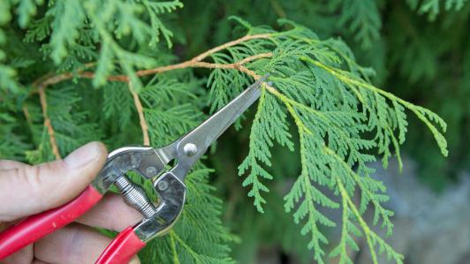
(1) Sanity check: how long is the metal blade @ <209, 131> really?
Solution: 6.1 cm
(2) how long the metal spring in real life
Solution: 2.3 cm
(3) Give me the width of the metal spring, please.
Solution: 0.9 cm
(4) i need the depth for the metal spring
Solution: 37.8 cm
